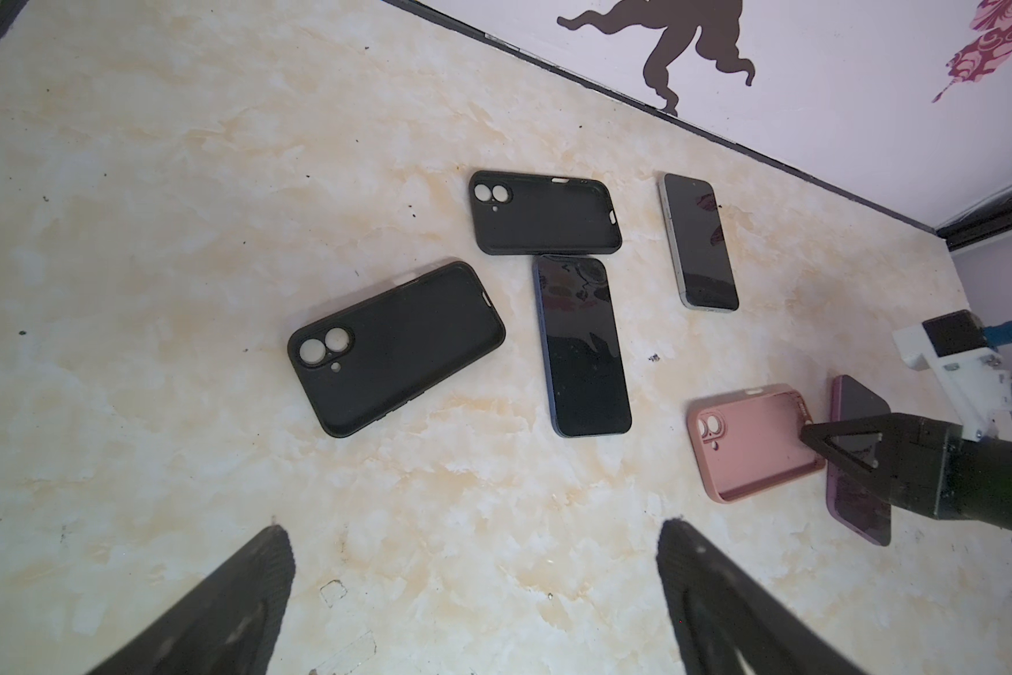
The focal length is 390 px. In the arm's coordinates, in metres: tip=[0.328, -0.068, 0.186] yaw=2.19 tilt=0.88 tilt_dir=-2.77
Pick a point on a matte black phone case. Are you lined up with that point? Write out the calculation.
Matte black phone case: pixel (394, 350)
Where the gripper would land, going straight down: (391, 516)
Error right in the image: about -0.005 m
Error up in the image: about 0.103 m
Image right, in the arm's axes = (cos(yaw), sin(yaw)) = (cos(2.19), sin(2.19)) = (-0.580, 0.814)
Image up, in the arm's axes = (-sin(yaw), cos(yaw)) = (-0.814, -0.580)
Move = error right * image right + error up * image up = -0.005 * (-0.580, 0.814) + 0.103 * (-0.814, -0.580) = (-0.081, -0.064) m
New position = tip + move = (0.328, -0.068) + (-0.081, -0.064) = (0.247, -0.132) m
Distance to move = sqrt((-0.081)^2 + (-0.064)^2) = 0.103 m
Lined up (within 0.02 m)? 0.103 >= 0.02, so no
